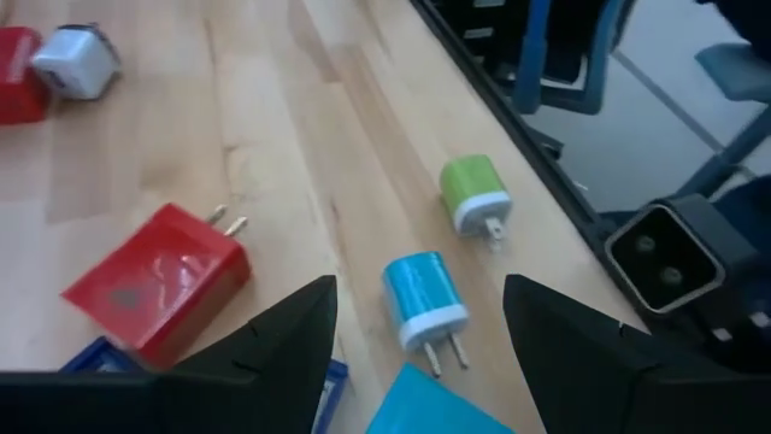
<question>A tray lid slides in from the camera's right side. Which is hidden first: the green charger plug at [477, 199] or the red block at [25, 95]?</question>
<answer>the green charger plug</answer>
<question>To swap the green charger plug at [477, 199] and the red plug at [153, 294], which way should someone at the camera slide the green charger plug at [477, 199], left or right?</question>
<answer>left</answer>
<question>Is a left pan the correct fix for the red plug at [153, 294] being off-centre?</question>
<answer>yes</answer>
<question>With pixel rows counted downward from the top edge, which has the smaller row number, the red block at [25, 95] or the green charger plug at [477, 199]?</question>
<answer>the red block</answer>
<question>Sweeping upward from the bottom border of the picture, would the green charger plug at [477, 199] be reached after the red plug at [153, 294]?</question>
<answer>yes</answer>
